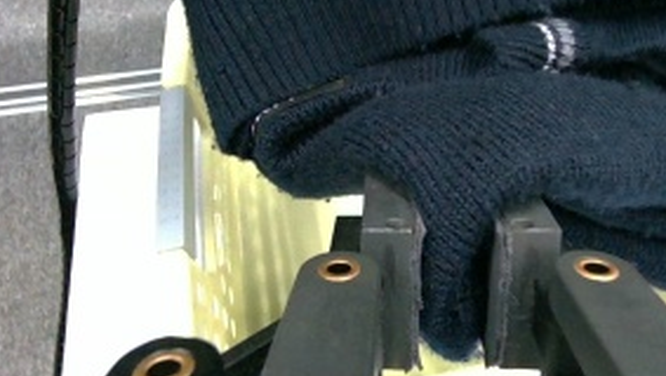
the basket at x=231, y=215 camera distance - 0.281 m
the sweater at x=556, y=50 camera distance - 0.114 m
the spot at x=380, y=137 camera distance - 0.091 m
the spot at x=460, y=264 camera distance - 0.081 m
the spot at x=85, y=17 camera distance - 1.333 m
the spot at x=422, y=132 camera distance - 0.088 m
